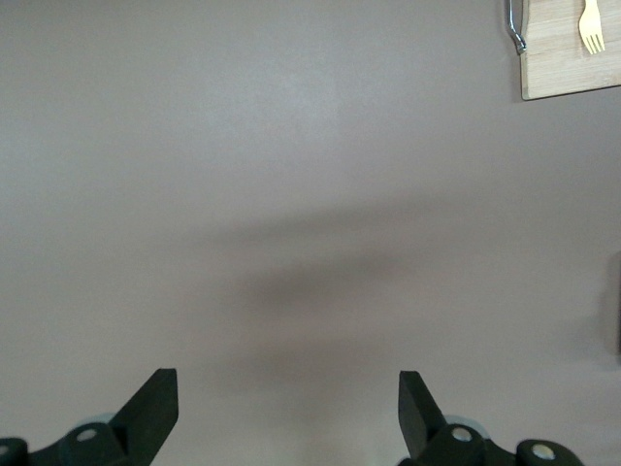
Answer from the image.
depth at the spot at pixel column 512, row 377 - 24.1 inches
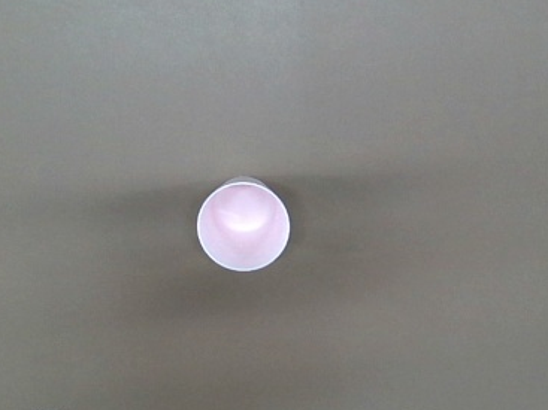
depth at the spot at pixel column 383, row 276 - 23.0 inches
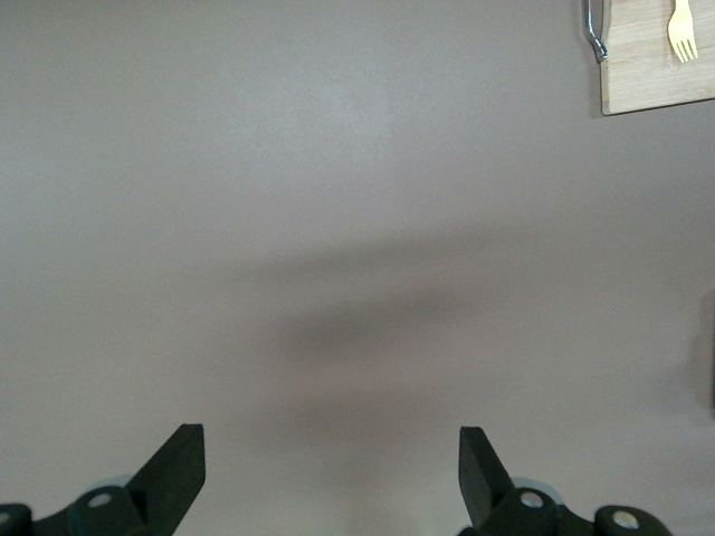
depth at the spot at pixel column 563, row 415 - 23.8 inches
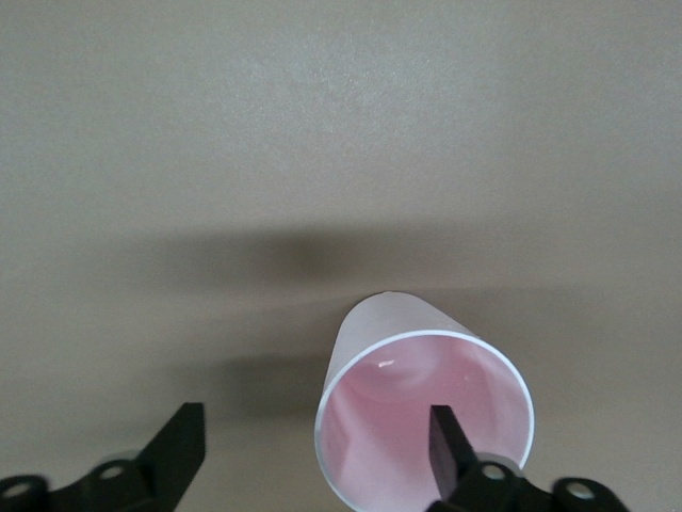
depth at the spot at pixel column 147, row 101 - 7.4 inches
